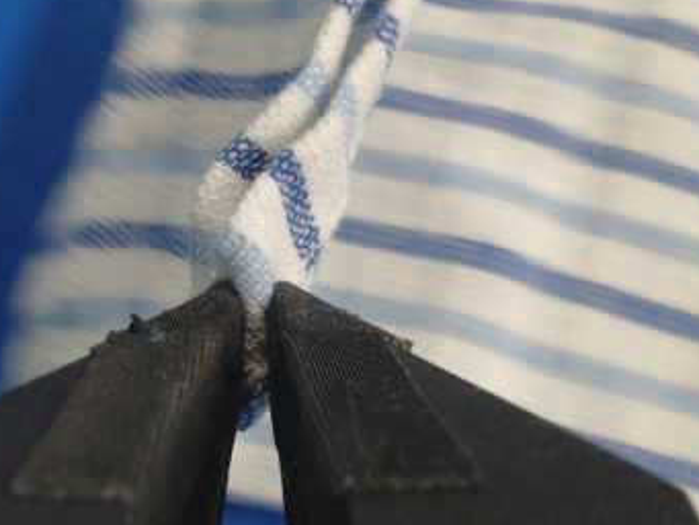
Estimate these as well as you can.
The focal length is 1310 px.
Prompt: Let me know the depth of the cloth at (595, 197). (Unit: centimetres)
Response: ~24.1cm

Prompt: Let me check the distance from the spot at pixel (21, 249) to the spot at pixel (402, 175). (Unit: centimetres)
Response: ~7.0cm

Prompt: How far into the scene is the spot at pixel (46, 150), counting from the camera in centimetres?
Response: ~23.3cm

